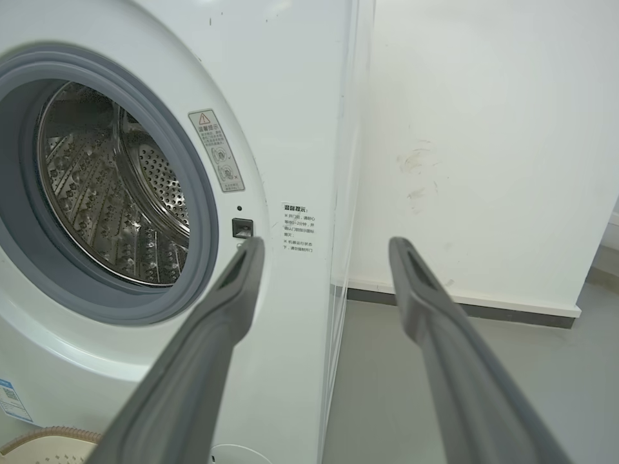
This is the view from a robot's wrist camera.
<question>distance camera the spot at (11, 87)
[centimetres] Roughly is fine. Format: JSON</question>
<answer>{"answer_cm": 34}</answer>
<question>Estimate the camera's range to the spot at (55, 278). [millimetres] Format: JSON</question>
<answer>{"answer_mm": 457}</answer>
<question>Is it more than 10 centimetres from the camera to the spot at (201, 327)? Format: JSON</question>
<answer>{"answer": false}</answer>
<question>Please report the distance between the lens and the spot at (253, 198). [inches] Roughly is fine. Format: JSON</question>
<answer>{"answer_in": 13}</answer>
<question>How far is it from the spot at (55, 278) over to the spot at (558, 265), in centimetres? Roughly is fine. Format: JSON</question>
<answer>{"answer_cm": 114}</answer>
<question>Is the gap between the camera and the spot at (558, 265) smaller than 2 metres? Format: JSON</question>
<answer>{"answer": true}</answer>
